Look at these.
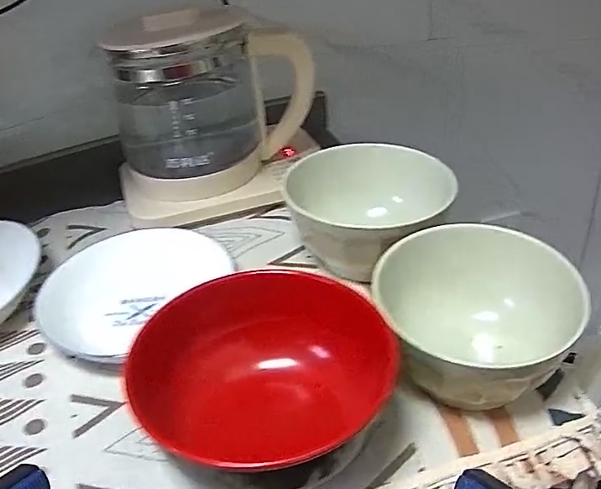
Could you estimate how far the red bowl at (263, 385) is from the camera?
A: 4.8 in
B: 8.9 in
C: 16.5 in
C
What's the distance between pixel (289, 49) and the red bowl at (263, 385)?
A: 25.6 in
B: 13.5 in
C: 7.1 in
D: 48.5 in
B
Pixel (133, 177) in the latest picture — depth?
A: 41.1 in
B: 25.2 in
B
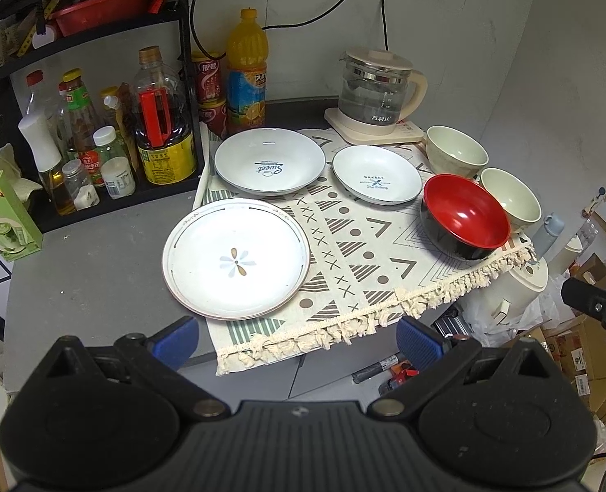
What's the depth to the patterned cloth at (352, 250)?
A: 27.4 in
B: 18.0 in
B
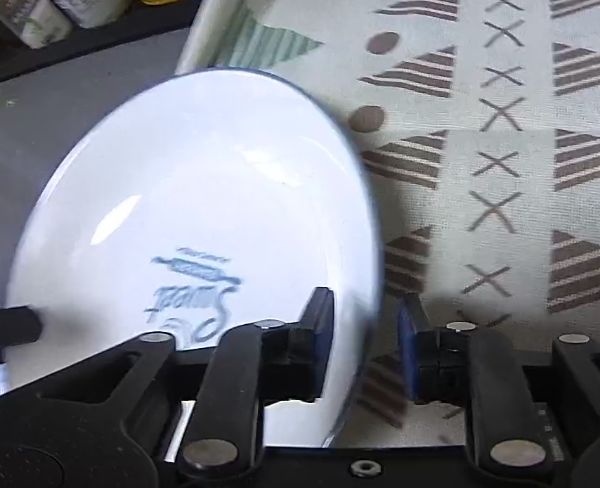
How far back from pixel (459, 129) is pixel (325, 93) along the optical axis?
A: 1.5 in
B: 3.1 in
A
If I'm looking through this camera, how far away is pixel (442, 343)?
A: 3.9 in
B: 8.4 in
A
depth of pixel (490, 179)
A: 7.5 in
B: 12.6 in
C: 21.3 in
A
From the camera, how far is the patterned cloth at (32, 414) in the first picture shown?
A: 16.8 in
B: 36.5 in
A
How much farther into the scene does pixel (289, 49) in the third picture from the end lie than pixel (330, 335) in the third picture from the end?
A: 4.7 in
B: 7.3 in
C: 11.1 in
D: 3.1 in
B
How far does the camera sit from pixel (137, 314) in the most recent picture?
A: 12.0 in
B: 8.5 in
B
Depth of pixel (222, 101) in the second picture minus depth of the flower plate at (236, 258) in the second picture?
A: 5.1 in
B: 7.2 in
A
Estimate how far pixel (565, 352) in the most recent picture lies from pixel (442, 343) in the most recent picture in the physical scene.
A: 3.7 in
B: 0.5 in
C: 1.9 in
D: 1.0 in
D
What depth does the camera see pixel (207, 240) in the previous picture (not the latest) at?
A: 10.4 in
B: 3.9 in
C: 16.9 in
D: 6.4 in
C
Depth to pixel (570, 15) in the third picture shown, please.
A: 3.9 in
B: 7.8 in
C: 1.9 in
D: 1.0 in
B
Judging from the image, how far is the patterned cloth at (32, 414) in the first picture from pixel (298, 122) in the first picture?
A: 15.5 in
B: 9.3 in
A
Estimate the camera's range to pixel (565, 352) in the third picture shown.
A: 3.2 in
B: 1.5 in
A
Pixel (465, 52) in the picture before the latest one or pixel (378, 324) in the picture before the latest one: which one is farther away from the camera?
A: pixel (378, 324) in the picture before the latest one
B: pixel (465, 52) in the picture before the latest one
B
